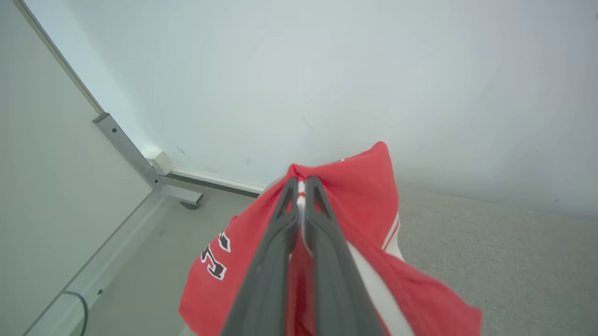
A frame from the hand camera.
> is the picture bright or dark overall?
fairly bright
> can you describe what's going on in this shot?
a gripper with dark grey fingers is in front of a crumpled red and white piece of fabric or soft packaging with some lettering on it. behind it there's a plain pale wall and a greyish surface, with a light panel and a metal bracket off to the left.
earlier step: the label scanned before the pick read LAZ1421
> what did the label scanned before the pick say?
LAZ1421
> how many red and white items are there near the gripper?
just one
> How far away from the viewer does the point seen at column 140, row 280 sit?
675 mm.
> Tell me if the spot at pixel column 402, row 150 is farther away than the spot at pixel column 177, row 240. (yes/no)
No.
